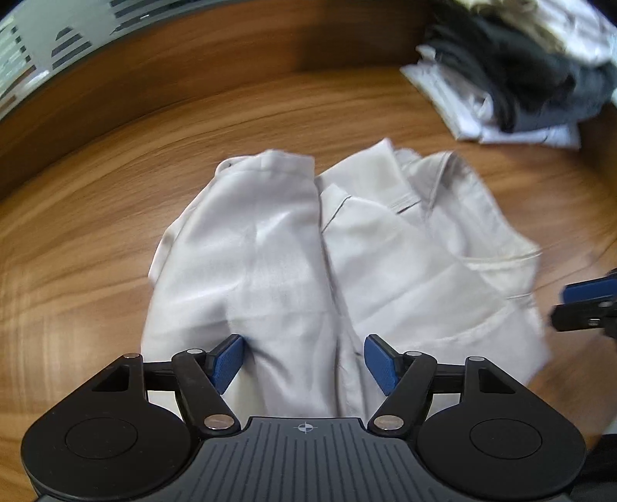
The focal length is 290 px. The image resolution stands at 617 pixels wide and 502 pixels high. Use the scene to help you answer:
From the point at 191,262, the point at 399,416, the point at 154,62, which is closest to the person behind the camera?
the point at 399,416

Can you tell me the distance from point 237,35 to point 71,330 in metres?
0.381

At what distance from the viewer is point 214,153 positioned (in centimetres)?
28.2

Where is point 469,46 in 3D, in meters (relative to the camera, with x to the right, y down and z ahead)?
(0.187, -0.255, 0.224)

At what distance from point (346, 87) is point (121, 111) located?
0.319 metres

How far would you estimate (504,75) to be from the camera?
20.6 centimetres

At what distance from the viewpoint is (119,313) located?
0.209 metres

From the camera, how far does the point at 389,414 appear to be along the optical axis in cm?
6.2

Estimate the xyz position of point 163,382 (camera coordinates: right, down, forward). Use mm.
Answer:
(-50, 41, 83)

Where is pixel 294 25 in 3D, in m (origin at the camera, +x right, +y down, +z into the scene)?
(-0.020, -0.302, 0.271)

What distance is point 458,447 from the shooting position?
4.6 cm

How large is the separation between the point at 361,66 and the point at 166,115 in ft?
0.946

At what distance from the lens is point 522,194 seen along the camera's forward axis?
253mm

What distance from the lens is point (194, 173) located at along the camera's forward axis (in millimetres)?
271

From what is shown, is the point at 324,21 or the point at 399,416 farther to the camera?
the point at 324,21

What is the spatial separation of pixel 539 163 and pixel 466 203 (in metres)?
0.183

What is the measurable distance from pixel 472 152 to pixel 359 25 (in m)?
0.228

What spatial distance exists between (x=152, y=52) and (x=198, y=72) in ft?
0.240

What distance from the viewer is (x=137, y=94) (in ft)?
0.957

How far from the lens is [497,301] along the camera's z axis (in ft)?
0.577

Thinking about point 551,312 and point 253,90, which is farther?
point 253,90

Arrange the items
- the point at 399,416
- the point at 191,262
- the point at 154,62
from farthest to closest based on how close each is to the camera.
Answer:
the point at 154,62 → the point at 191,262 → the point at 399,416
